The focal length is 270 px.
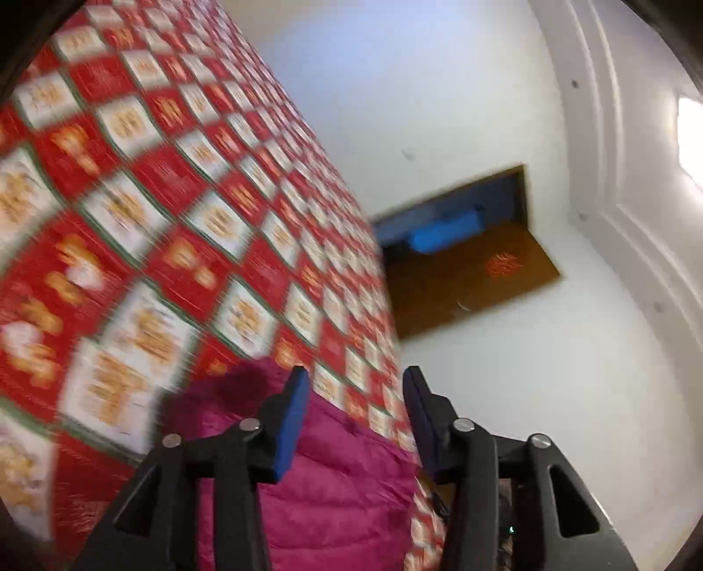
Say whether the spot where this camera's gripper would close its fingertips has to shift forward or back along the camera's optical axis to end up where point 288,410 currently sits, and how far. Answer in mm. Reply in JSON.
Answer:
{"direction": "back", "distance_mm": 47}

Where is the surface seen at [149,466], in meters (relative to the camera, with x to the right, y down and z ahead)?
(-0.058, 0.046, 0.048)

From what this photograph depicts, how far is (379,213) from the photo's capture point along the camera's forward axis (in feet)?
7.708

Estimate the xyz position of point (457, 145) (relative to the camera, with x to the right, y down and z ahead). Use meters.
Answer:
(0.850, -1.305, 1.859)

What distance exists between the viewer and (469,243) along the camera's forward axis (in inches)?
107.44

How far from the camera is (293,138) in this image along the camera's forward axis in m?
0.732

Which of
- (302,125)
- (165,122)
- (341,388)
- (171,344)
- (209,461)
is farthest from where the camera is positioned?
(302,125)

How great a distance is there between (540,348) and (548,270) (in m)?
0.806

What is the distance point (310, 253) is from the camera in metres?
0.549

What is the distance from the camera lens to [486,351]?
208.4cm

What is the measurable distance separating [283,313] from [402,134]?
199.4 cm

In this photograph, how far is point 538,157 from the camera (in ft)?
6.122

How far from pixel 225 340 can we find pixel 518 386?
2131 mm

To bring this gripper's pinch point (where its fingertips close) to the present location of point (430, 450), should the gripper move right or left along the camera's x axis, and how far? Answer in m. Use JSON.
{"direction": "right", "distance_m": 0.023}

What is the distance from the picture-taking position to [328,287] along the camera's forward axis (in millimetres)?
573

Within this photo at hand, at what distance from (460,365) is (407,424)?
1594 mm

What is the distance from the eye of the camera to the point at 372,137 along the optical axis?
71.23 inches

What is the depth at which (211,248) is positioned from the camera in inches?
11.01

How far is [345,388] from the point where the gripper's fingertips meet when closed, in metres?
0.368

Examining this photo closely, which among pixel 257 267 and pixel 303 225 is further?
pixel 303 225

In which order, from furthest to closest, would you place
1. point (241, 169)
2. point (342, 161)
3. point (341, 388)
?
point (342, 161) → point (341, 388) → point (241, 169)

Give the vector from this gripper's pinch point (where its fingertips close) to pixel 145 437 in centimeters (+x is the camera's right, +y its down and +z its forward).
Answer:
(-15.4, 6.5, 0.5)

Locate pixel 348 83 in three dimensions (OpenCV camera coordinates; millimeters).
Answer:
(-43, -1548, 1454)

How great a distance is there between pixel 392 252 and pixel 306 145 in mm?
3662

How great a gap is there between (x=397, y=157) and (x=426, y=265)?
1271mm

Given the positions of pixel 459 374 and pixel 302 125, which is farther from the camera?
pixel 459 374

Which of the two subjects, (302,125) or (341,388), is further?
(302,125)
